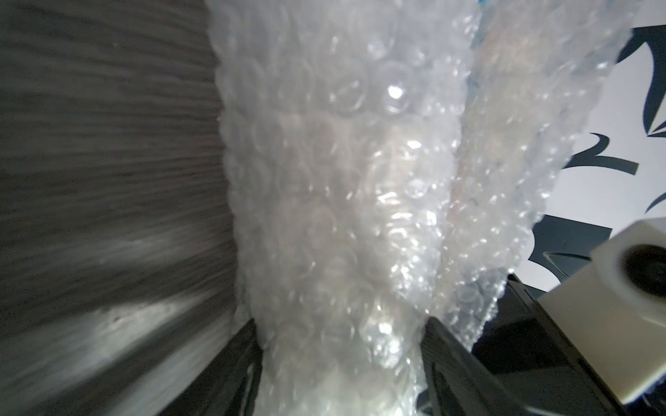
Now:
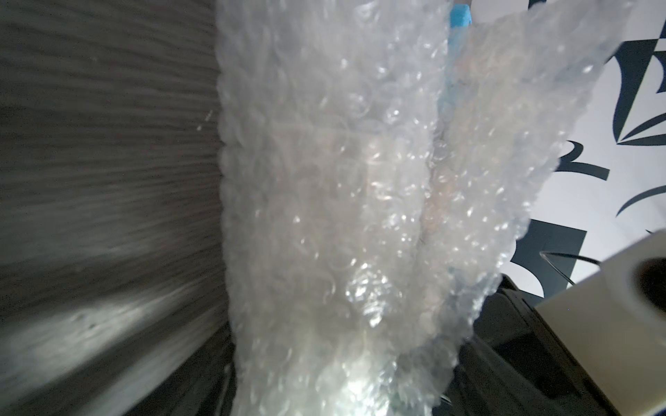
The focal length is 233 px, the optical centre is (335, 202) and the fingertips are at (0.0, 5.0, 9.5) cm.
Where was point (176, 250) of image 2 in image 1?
[196, 243]
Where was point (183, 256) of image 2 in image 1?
[204, 250]
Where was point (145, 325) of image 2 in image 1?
[169, 319]
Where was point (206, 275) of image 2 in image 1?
[227, 268]
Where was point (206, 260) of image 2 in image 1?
[226, 254]
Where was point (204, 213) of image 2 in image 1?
[224, 206]
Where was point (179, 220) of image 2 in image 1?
[199, 213]
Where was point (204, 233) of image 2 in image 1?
[223, 227]
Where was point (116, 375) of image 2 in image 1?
[145, 372]
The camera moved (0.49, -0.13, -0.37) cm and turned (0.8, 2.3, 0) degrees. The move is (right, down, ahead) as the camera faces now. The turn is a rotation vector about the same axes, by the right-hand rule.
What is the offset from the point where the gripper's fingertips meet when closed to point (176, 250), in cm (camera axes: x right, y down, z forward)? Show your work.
In image 1: (196, 243)
Lens distortion: small
With the camera's turn undone = (196, 243) rotated by (-0.8, -2.3, 0) degrees = (183, 247)
Parallax in x = 183 - 176 = 7 px, too small to triangulate
Depth by eye ≈ 8.4 cm
Right of the camera = (x - centre x) * depth / focal length = (176 - 335) * 8.4 / 233 = -5.7 cm
Down from the camera = (y - centre y) * depth / focal length = (250 - 202) * 8.4 / 233 = 1.7 cm
From the fingertips = (right, down, depth) - fingertips = (-5.7, 1.7, 8.4) - (0.0, 5.0, 9.5) = (-5.7, -3.3, -1.1) cm
Between the fingers? no
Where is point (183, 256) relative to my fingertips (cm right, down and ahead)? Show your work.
In image 1: (204, 250)
Lens distortion: small
With the camera's turn undone = (204, 250) rotated by (-0.8, -2.3, 0) degrees = (191, 255)
Parallax in x = 191 - 183 = 8 px, too small to triangulate
Depth by eye ≈ 8.7 cm
Right of the camera = (x - centre x) * depth / focal length = (183 - 335) * 8.7 / 233 = -5.7 cm
Down from the camera = (y - centre y) * depth / focal length = (256 - 202) * 8.7 / 233 = 2.0 cm
From the fingertips = (right, down, depth) - fingertips = (-5.7, 2.0, 8.7) - (0.0, 5.0, 9.5) = (-5.7, -3.0, -0.8) cm
Between the fingers? no
